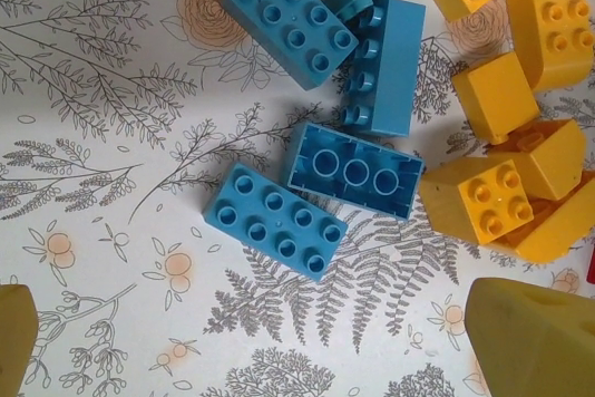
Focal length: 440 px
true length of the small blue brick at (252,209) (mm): 63
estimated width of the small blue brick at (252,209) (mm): 31
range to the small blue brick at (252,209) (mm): 203
